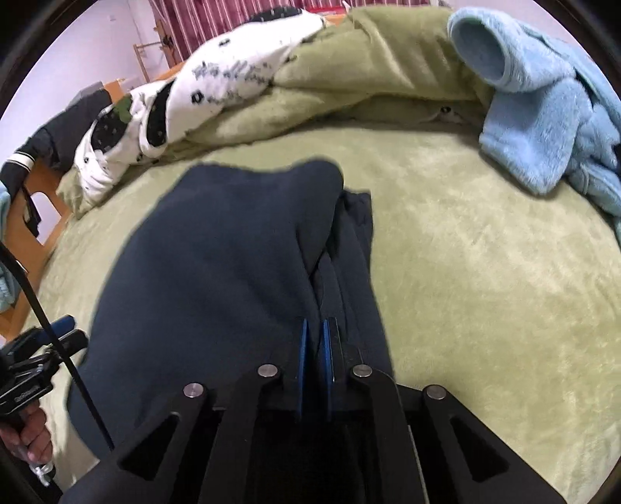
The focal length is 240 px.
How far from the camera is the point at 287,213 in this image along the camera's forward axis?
15.8cm

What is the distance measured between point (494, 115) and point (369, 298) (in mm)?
323

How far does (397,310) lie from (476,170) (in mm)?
238

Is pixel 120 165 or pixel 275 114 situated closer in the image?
pixel 275 114

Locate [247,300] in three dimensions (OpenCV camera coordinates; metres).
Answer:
(-0.042, 0.022, 0.141)

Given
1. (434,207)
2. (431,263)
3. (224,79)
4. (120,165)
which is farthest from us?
(120,165)

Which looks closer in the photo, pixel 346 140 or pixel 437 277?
pixel 437 277

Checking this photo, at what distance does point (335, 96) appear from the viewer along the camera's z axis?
0.322 meters

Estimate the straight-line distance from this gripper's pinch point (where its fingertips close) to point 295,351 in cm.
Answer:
4.4

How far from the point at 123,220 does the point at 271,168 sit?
0.331 metres

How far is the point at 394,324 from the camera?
0.160 m

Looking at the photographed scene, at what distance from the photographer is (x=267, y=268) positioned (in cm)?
14.5

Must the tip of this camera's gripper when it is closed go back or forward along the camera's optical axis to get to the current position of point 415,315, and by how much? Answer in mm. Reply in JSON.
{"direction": "forward", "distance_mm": 31}

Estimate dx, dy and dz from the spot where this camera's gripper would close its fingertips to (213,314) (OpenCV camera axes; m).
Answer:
(-0.064, -0.005, 0.006)

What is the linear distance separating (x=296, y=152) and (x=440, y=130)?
260 millimetres

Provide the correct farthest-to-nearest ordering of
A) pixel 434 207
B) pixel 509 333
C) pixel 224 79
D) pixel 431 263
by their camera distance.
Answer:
1. pixel 224 79
2. pixel 434 207
3. pixel 431 263
4. pixel 509 333

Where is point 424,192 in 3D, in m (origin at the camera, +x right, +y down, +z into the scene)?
(0.121, -0.079, 0.237)

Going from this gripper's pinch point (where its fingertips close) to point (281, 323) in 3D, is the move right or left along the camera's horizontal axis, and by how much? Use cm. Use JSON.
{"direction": "left", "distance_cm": 2.1}

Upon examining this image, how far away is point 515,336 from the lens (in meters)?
0.127

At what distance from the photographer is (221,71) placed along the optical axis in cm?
29.4

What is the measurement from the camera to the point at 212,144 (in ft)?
1.394

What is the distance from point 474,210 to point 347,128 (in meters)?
0.261

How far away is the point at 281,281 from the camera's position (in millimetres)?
141

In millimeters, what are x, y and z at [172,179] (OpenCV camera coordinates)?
(-290, -170, 399)

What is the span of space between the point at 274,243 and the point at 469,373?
15.8 cm

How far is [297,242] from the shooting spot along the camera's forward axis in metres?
0.147

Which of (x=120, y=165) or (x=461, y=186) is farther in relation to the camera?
(x=120, y=165)
